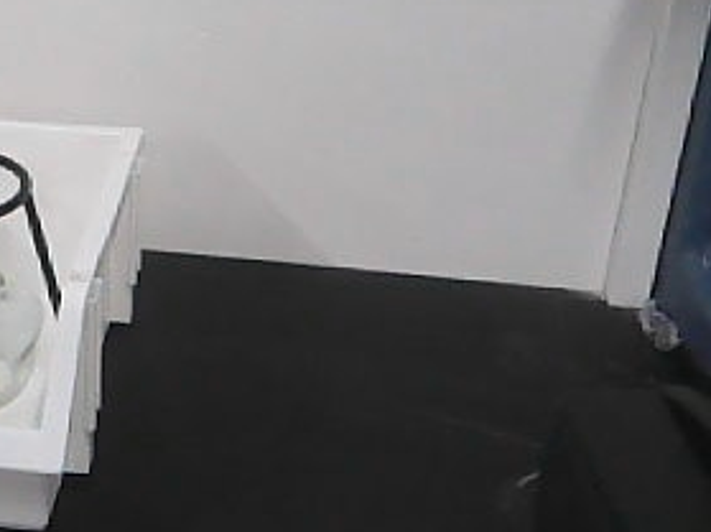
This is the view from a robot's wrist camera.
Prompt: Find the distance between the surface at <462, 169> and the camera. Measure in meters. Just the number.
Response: 0.787

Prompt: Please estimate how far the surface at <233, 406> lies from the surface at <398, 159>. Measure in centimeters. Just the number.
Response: 19.8

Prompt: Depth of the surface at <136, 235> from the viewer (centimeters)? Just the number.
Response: 75.8

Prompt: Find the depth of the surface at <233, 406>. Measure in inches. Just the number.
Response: 26.8

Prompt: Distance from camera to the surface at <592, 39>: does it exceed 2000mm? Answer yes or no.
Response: No

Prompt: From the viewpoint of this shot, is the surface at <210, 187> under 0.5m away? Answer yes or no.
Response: No

